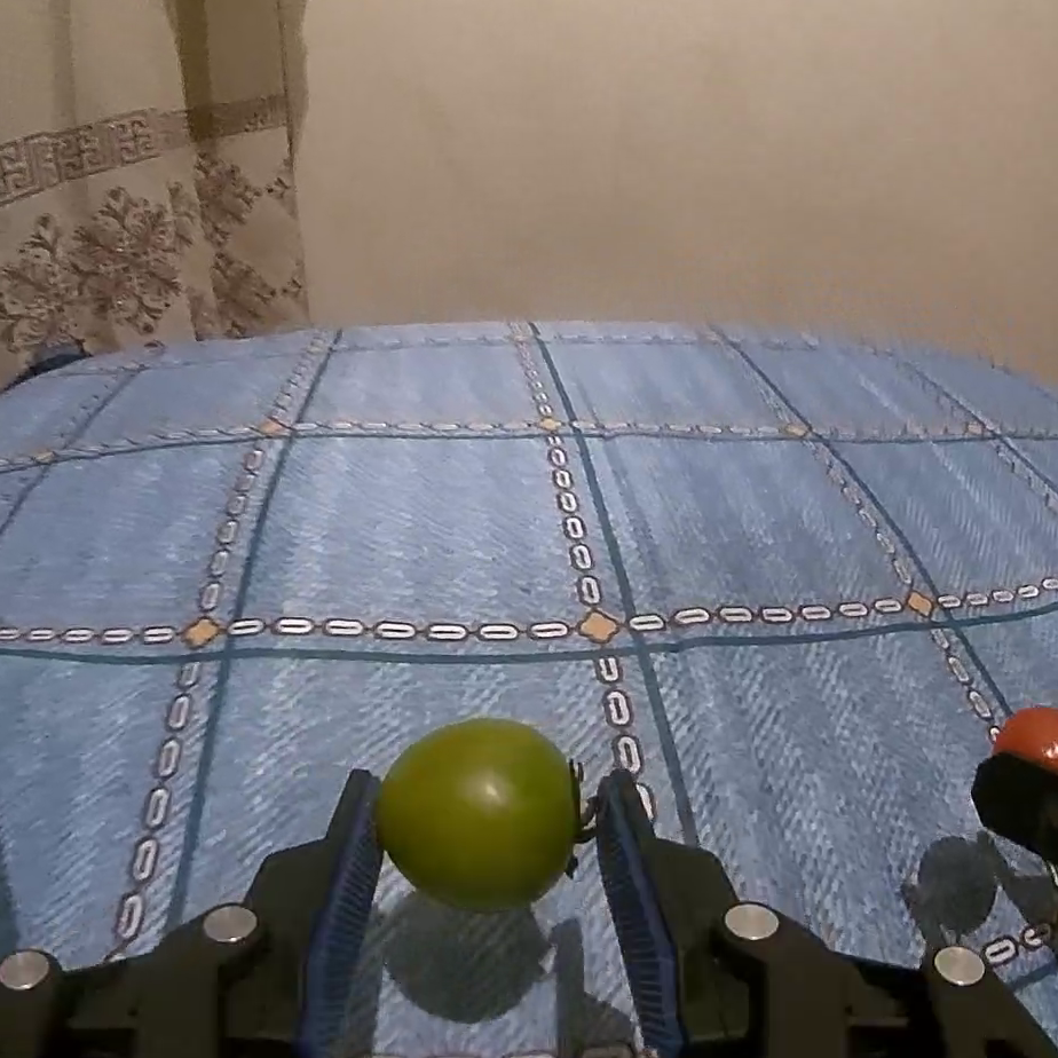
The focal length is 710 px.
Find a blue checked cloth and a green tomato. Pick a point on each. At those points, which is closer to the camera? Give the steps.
Blue checked cloth: pixel (775, 575), depth ≈ 24.1 cm
Green tomato: pixel (482, 803), depth ≈ 10.7 cm
Compare the depths: 10.7 < 24.1
Closer: green tomato
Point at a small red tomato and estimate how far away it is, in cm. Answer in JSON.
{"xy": [1042, 735], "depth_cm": 12.0}
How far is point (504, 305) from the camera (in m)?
1.01
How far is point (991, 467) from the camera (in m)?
0.30
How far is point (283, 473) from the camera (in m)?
0.28
